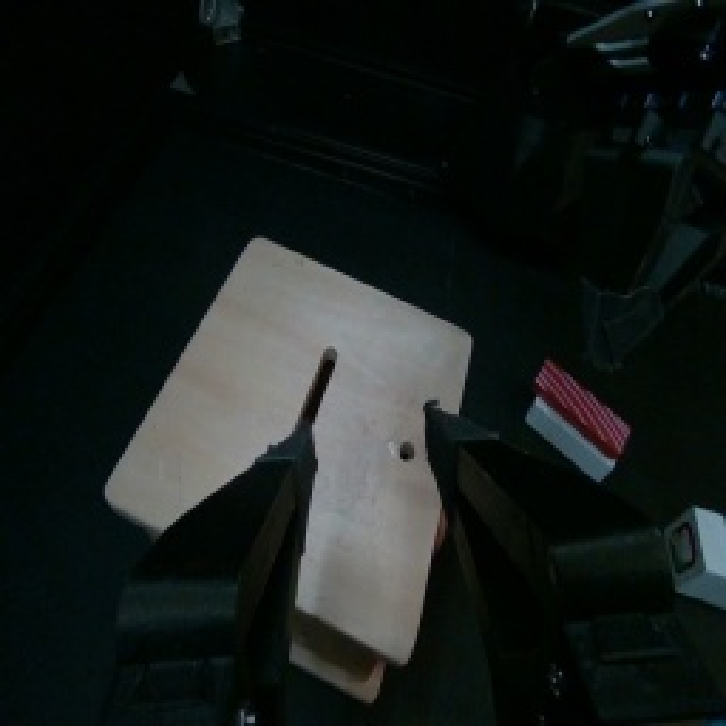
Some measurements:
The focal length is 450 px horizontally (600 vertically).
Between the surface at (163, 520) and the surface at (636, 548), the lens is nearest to the surface at (636, 548).
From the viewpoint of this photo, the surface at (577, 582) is 7.1 cm away.
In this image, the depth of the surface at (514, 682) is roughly 9.9 cm.
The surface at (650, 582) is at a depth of 7.2 cm.
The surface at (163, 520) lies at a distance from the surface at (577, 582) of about 18.7 cm.
